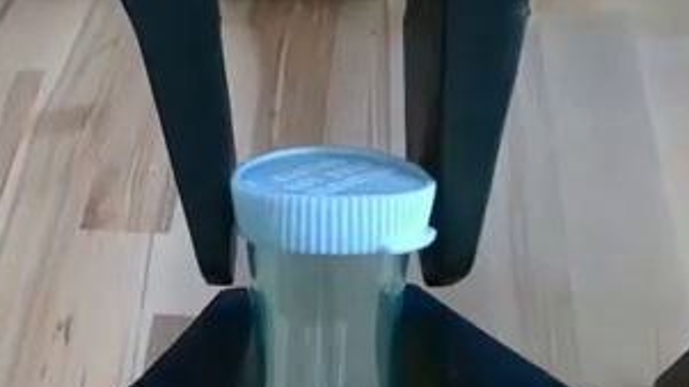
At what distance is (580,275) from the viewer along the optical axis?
1.067 ft

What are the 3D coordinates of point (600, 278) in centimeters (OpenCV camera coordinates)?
(10.6, 3.5, 32.5)

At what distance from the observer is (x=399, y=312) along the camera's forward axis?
0.099 metres

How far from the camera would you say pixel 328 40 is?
0.397 meters

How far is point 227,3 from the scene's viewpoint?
0.411m

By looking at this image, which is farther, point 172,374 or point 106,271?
point 106,271

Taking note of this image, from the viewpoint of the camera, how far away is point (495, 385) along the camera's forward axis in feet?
0.250

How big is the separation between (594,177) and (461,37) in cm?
27.1

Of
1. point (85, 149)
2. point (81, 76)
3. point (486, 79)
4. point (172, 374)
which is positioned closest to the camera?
point (172, 374)

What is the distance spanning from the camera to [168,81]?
0.100 m

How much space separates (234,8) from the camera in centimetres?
41.0

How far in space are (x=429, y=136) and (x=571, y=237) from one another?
0.806 ft

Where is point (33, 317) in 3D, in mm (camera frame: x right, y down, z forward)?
(-137, 54, 312)

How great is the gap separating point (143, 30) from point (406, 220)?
0.043m

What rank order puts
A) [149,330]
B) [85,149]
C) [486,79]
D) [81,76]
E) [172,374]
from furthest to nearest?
[81,76] > [85,149] > [149,330] > [486,79] > [172,374]

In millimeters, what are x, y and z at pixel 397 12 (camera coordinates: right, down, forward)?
(27, -98, 407)

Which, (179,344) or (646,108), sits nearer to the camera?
(179,344)

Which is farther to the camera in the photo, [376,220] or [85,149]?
[85,149]

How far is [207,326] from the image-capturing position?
0.090 metres

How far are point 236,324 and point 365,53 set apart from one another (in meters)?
0.316

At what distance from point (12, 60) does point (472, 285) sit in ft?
0.888

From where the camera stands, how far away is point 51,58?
0.392 meters
